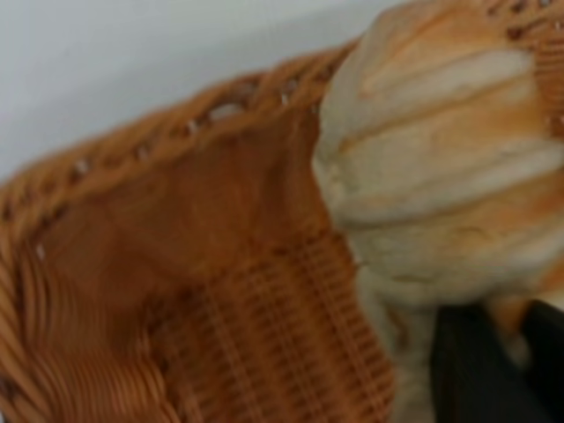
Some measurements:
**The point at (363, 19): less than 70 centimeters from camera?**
yep

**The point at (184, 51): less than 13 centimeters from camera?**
nope

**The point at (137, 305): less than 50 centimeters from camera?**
yep

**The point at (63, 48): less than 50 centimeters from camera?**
yep

